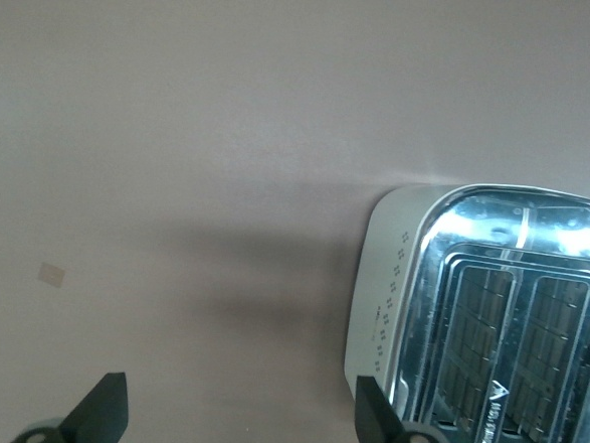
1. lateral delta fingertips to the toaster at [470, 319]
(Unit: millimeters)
169 millimeters to the right.
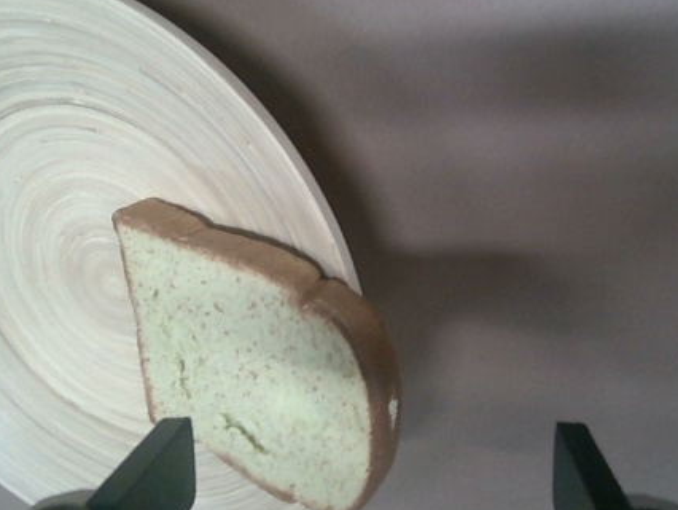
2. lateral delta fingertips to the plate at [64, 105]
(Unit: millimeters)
152 millimeters to the left.
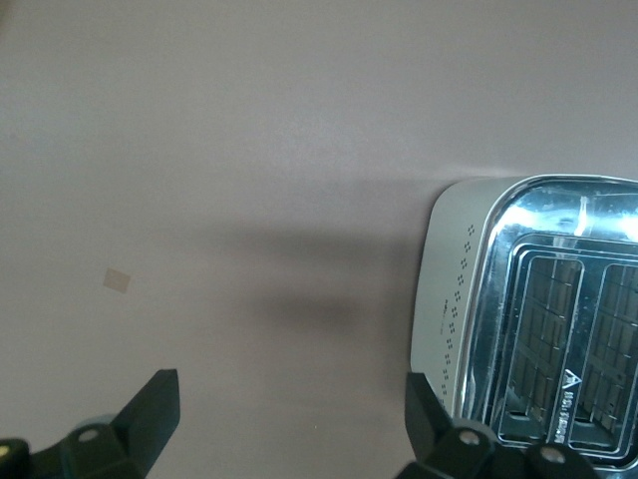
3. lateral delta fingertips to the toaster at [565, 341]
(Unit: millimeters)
186 millimeters to the right.
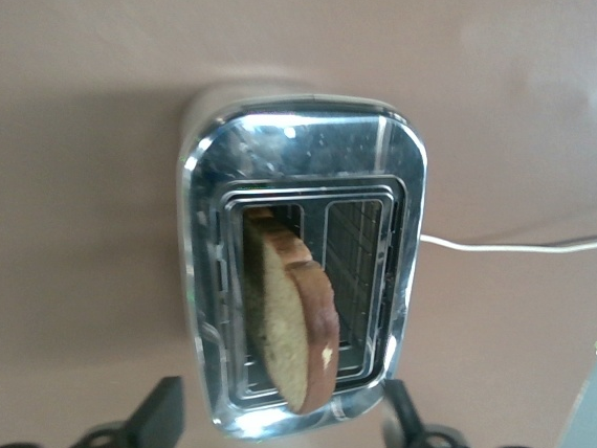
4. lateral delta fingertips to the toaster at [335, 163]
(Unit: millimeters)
24 millimeters to the right.
